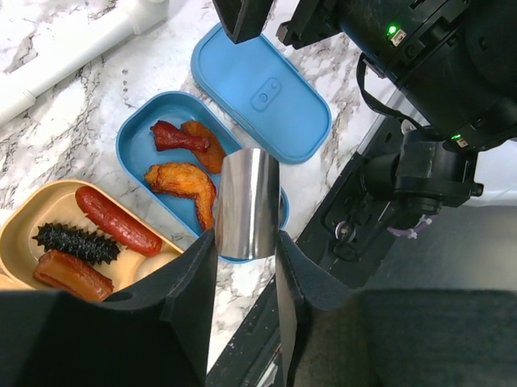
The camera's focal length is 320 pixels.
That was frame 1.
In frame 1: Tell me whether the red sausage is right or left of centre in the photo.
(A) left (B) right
A
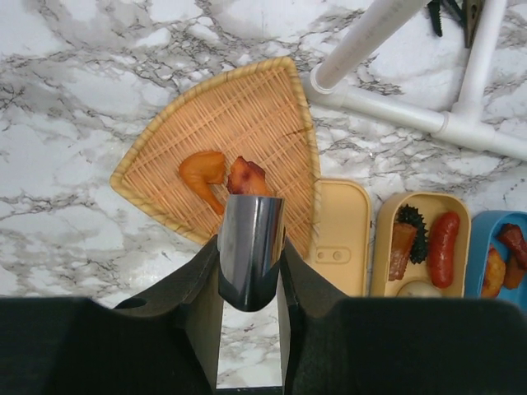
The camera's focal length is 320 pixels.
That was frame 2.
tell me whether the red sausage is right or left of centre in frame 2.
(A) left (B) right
B
